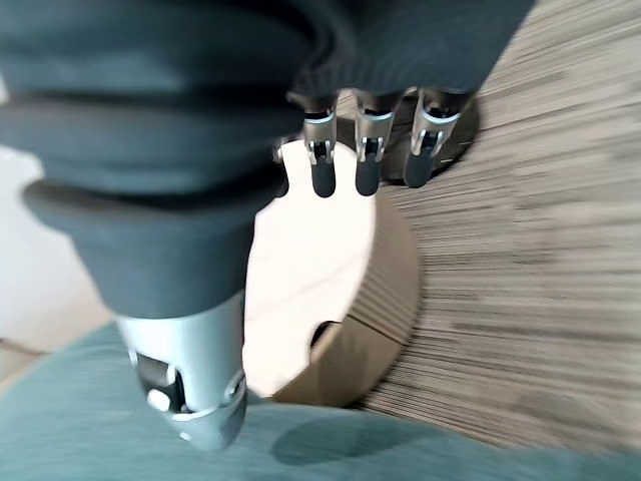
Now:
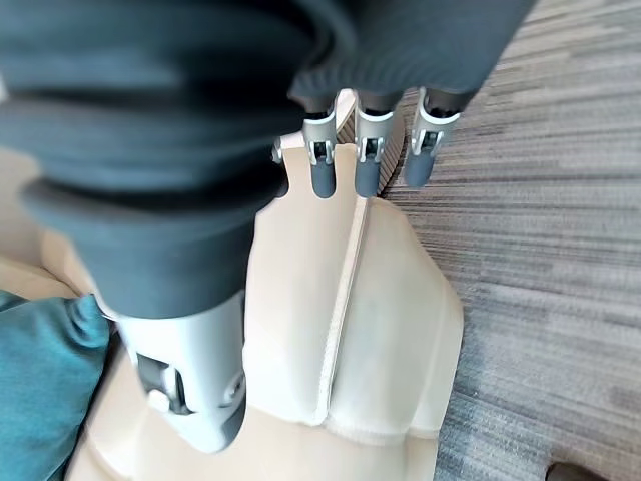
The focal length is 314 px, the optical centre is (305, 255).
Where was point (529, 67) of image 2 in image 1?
[587, 184]
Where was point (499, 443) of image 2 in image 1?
out of view
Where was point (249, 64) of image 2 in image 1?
on the gripper
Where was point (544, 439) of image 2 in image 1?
out of view
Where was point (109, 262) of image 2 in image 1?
on the gripper
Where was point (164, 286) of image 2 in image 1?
on the gripper
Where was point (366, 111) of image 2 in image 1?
on the gripper
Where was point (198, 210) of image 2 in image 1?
on the gripper
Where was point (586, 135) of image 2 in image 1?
out of view
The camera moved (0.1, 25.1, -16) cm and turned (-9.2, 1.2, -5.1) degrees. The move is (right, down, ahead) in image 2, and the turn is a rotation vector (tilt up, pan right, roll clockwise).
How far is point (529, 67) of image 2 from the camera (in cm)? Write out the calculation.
In image 1: (587, 184)
Lens distortion: small
Without the rotation = (587, 184) rotated by (9.2, -1.2, 5.1) degrees = (595, 157)
Shift in y = 157 - 67 = 90 px
Pixels from centre = 157 - 255 = -98 px
Depth = (focal length * move down - pixels from centre * move ahead) / shift = (314 * 25.1 - (-98) * (-16)) / 90 = (7881.4 - 1568) / 90 = 6313.4 / 90 = 70.1 cm
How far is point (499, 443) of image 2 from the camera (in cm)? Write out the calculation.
In image 1: out of view, so can't triangulate
Estimated depth ~ 52.2 cm
